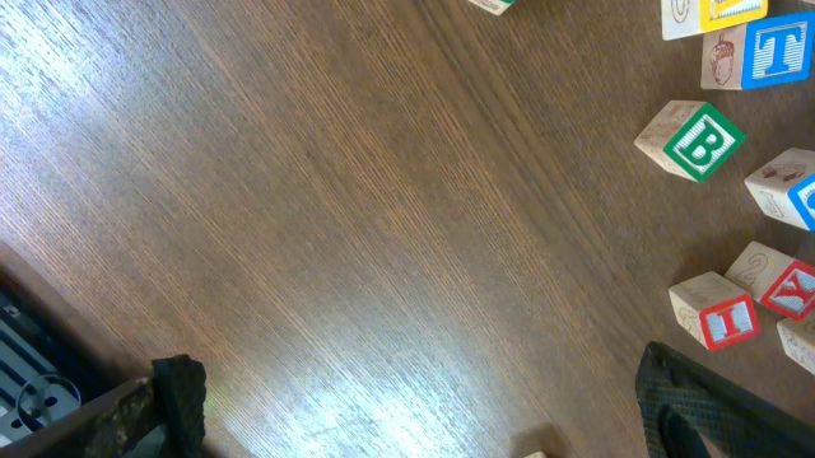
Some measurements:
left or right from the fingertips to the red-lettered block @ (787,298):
right
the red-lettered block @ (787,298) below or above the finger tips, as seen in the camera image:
above
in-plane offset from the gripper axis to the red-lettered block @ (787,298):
21.9 cm to the right, 6.7 cm down
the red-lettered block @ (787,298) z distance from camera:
23.6 cm
